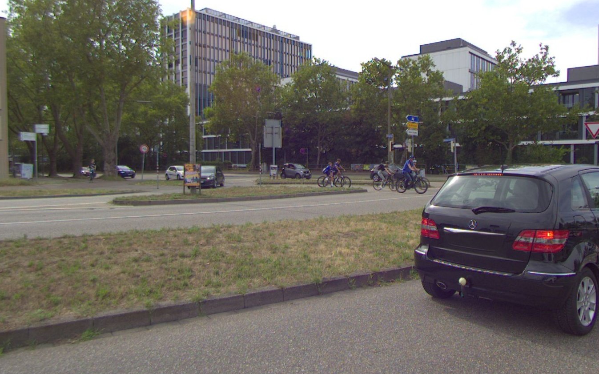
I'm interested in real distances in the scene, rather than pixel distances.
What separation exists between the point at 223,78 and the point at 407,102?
91.2ft

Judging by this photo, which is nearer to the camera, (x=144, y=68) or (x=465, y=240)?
(x=465, y=240)

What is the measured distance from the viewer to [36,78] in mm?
49754

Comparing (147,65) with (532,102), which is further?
(147,65)

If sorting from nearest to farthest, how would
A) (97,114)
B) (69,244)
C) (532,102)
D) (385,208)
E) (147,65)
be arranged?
1. (69,244)
2. (385,208)
3. (532,102)
4. (147,65)
5. (97,114)

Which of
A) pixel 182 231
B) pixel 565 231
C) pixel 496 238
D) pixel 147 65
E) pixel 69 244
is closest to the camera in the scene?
pixel 565 231

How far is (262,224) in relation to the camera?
8088 mm

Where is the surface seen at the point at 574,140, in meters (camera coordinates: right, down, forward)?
(36.51, -5.98, 56.14)

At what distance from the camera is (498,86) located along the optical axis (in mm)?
40693

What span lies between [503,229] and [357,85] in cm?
4706

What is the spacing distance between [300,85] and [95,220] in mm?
52816

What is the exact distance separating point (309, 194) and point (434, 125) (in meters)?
35.4

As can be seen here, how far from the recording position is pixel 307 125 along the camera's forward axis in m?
64.3

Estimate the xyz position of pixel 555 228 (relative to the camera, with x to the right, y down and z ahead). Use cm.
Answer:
(235, 36, 393)

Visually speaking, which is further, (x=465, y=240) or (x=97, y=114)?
(x=97, y=114)

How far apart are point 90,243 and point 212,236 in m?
1.71

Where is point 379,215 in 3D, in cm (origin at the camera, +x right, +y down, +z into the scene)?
(182, 61, 976)

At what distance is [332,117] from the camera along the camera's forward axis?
53.2 metres

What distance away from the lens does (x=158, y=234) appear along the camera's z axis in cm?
696

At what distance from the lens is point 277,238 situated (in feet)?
23.9

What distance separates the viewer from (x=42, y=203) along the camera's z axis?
46.5ft

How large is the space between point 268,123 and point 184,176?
67.9 feet

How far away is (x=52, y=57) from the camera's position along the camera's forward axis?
4193cm
